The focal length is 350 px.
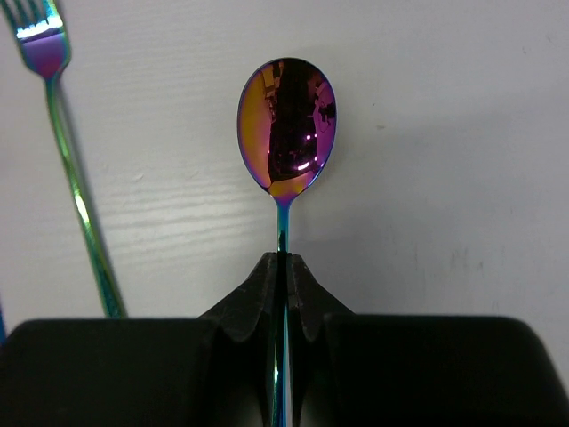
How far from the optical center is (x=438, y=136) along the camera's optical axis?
0.559ft

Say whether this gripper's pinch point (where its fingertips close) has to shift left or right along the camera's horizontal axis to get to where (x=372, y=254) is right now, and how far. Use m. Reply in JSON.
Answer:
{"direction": "right", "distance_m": 0.044}

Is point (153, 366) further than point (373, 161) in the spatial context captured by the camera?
No

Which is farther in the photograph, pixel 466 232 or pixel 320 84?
pixel 466 232

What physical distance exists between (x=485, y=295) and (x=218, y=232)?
0.447ft

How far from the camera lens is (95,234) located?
170mm

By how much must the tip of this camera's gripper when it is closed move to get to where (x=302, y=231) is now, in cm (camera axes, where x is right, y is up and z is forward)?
(1.0, 1.1, 2.2)

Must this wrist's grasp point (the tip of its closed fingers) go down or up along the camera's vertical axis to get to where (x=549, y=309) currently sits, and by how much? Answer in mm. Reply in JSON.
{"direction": "down", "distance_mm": 28}

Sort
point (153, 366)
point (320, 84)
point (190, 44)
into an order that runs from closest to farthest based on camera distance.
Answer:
point (153, 366) < point (320, 84) < point (190, 44)

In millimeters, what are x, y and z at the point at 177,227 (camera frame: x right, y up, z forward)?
(-51, -7, 171)

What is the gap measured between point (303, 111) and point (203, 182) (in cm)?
6.5

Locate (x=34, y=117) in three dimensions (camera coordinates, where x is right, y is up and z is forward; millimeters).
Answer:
(-121, 46, 169)

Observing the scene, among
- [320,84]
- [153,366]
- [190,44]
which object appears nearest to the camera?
[153,366]

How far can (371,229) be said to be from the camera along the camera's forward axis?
172 millimetres

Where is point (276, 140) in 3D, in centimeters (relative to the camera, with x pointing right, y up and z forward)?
(-0.2, 2.7, 13.3)

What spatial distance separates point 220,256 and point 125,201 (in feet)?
0.175

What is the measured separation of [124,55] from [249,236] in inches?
4.19

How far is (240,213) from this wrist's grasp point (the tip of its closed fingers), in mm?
36

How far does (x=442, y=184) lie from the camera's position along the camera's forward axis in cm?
17.1

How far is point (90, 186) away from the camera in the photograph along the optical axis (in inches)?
6.69

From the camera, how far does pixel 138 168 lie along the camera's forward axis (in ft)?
0.558

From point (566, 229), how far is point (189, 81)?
0.199 meters

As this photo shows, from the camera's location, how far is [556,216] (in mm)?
172

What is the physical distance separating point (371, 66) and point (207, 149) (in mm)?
89

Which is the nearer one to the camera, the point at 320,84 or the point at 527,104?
the point at 320,84

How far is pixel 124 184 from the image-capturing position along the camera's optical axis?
0.558ft

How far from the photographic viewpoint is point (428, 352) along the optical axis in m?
0.031
